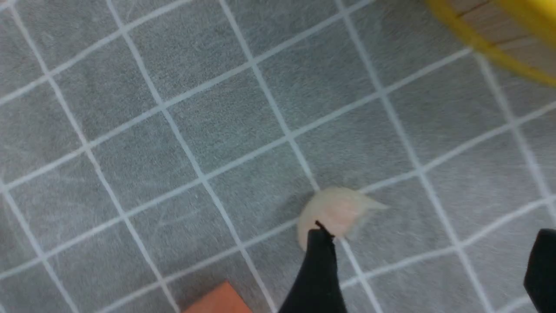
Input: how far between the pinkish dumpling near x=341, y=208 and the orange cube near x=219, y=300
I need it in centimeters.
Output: Approx. 7.3 centimeters
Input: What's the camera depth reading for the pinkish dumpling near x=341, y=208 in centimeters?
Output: Approx. 18.7 centimeters
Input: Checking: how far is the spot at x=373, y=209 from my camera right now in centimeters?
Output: Approx. 18.6 centimeters
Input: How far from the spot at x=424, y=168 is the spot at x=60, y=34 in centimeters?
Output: Approx. 18.5 centimeters
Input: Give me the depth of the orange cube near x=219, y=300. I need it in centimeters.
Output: Approx. 18.8 centimeters
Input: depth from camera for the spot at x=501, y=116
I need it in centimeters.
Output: Approx. 17.6 centimeters
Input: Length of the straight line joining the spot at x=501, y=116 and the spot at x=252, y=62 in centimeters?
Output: Approx. 11.5 centimeters
